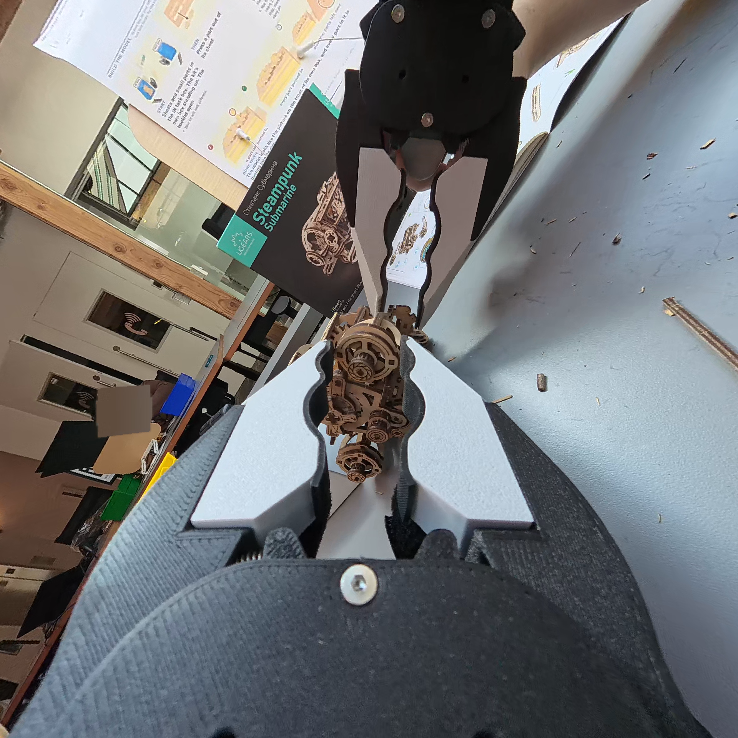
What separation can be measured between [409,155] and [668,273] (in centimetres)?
14.8

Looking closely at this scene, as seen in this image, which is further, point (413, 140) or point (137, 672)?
point (413, 140)

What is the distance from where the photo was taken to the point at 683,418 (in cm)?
11.4

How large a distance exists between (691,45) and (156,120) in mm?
532

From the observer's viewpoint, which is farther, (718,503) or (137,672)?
(718,503)

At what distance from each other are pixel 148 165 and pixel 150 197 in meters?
0.375

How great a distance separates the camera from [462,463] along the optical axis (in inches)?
2.96

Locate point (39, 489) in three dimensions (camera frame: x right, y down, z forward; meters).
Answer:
(-4.814, 1.754, 4.522)

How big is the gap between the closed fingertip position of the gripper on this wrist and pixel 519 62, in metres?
0.195

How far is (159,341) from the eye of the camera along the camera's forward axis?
13.466 ft

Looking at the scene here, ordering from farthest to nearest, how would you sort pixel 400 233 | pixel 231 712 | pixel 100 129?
pixel 100 129 → pixel 400 233 → pixel 231 712

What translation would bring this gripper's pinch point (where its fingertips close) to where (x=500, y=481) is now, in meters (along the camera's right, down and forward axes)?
(0.031, 0.040, -0.082)

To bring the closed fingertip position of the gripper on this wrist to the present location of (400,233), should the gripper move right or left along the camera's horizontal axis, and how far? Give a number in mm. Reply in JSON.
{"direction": "right", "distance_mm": 39}

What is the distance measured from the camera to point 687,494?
0.105m

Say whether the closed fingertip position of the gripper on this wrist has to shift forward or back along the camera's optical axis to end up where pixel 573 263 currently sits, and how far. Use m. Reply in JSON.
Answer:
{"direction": "forward", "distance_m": 0.027}

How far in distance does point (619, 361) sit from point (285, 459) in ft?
0.487

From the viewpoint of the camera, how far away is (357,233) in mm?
187

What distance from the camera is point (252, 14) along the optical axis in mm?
393

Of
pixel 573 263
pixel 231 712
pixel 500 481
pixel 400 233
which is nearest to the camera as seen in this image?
pixel 231 712

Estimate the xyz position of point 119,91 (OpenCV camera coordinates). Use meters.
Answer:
(-0.316, -0.351, 0.391)

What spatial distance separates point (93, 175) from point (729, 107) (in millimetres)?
4629

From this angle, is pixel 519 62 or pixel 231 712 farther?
pixel 519 62

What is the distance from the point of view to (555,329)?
170 mm

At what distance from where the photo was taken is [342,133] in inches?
6.56

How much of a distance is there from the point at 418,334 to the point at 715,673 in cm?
18.2

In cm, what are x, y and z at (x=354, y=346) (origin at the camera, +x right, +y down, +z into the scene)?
(-0.7, -1.1, 14.8)

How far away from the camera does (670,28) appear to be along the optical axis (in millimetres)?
203
